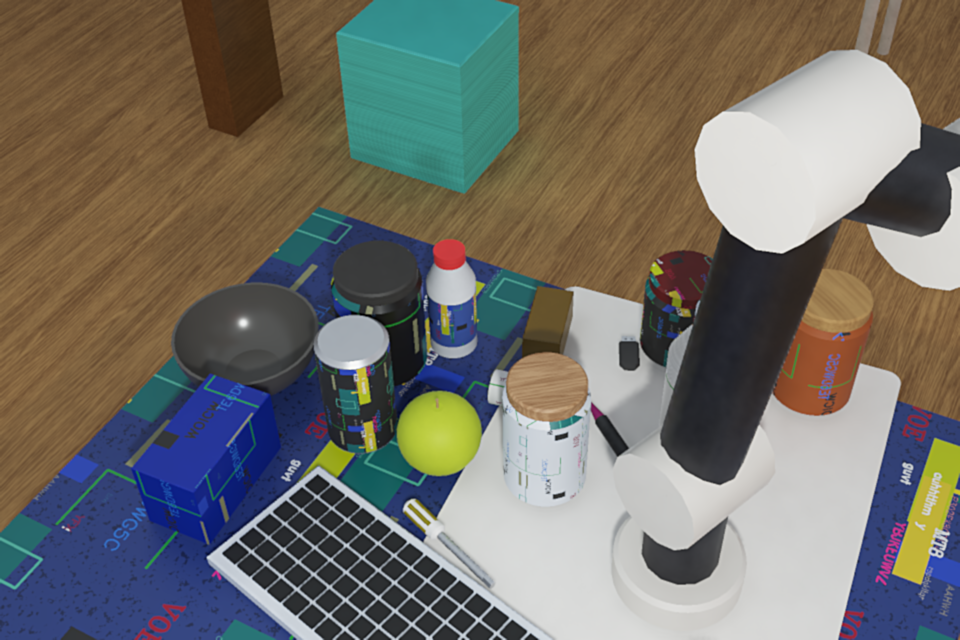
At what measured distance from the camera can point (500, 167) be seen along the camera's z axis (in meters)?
2.666

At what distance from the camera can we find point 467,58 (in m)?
2.393

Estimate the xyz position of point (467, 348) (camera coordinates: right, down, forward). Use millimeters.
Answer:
(-12, 28, 1192)

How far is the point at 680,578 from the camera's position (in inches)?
37.47

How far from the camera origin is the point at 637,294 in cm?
236.1

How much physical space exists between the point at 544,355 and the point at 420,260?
0.326 metres

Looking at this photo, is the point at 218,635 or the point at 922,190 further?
the point at 218,635

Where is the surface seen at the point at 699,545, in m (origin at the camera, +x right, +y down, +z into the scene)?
(0.169, 0.174, 0.921)

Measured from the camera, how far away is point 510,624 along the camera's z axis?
956mm

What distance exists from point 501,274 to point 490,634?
0.448 m

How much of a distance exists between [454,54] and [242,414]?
1495mm

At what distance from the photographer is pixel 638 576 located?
0.965 metres

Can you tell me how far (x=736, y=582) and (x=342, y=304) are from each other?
42.5cm

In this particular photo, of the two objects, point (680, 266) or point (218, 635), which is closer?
point (218, 635)

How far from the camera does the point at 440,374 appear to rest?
1179 mm

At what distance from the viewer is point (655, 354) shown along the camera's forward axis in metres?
1.167

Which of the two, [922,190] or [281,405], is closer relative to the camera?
[922,190]
